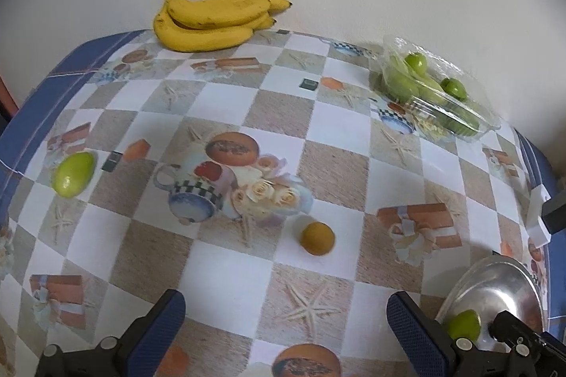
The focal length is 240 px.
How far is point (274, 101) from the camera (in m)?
0.25
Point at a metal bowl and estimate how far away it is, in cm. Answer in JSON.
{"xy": [478, 292], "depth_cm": 18.3}
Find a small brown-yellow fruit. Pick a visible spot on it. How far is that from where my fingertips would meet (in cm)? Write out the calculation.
Where the fingertips would meet: at (283, 283), depth ≈ 13.1 cm
Small brown-yellow fruit: at (318, 237), depth ≈ 17.6 cm
Ahead = object depth - fingertip depth = 17.6 - 13.1 = 4.5 cm
Right of the fingertips ≈ 2.5 cm
Down from the fingertips ≈ -2.2 cm
Straight-line distance = √(ahead² + right² + down²) = √(4.5² + 2.5² + (-2.2)²) = 5.6 cm
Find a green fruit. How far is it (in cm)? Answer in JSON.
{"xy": [76, 181], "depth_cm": 17.2}
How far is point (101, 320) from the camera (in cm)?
15.1
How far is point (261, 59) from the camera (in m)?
0.28
